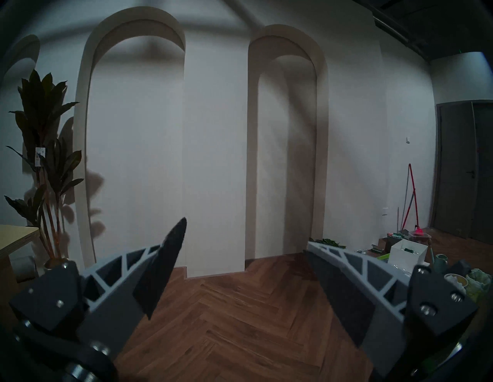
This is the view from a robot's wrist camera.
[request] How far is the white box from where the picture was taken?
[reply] around 115.2cm
